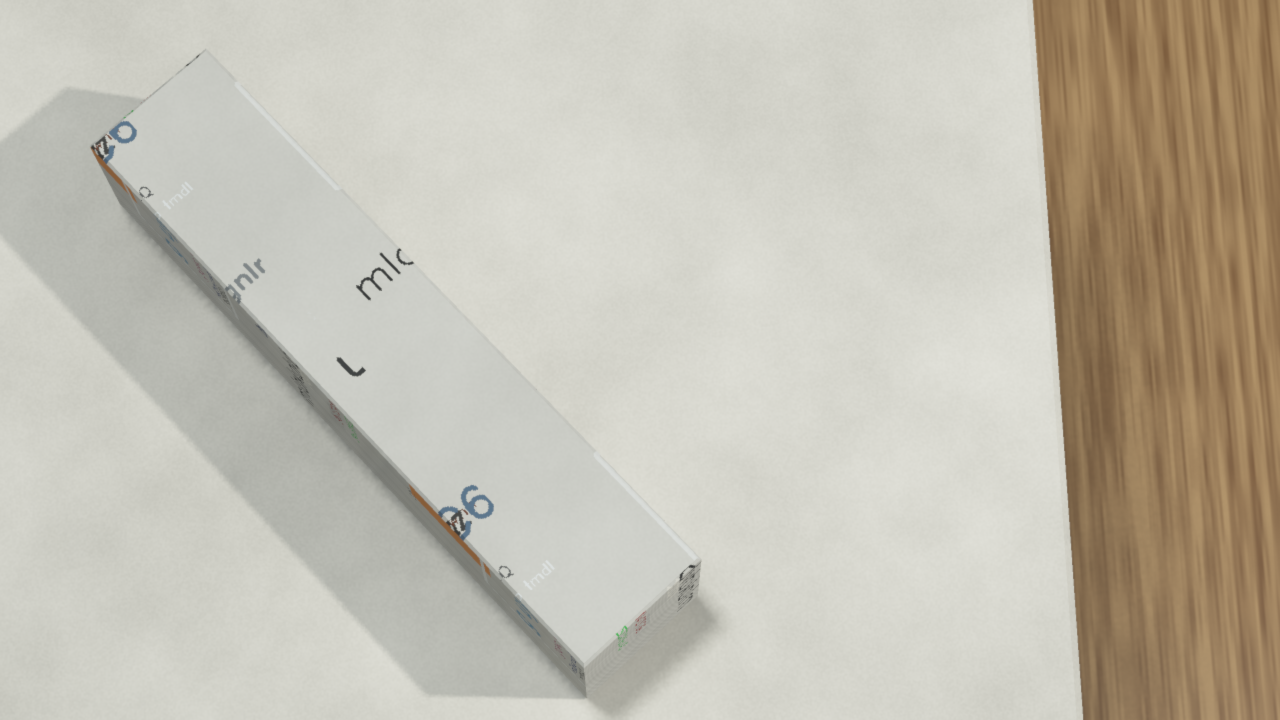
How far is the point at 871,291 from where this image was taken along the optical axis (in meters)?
0.751

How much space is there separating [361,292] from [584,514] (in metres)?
0.080

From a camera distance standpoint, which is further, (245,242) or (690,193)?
(690,193)

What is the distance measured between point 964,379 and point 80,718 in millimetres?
247

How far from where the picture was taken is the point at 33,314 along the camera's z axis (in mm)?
749

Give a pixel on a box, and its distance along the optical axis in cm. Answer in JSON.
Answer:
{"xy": [399, 373], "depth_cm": 69.7}

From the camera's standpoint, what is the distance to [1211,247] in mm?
1702

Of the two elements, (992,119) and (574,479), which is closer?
(574,479)

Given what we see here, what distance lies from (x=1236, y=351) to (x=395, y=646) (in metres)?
1.052

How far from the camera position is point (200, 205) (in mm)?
710

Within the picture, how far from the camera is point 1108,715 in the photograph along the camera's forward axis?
1620mm

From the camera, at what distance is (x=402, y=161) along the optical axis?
761 mm

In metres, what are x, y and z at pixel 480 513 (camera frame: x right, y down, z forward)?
(-0.039, 0.038, 0.687)

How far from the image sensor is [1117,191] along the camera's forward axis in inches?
67.41

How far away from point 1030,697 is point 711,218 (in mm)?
154

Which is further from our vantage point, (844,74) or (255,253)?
(844,74)

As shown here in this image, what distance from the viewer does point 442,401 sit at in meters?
0.695

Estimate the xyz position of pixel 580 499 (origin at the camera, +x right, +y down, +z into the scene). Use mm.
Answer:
(-15, 34, 688)
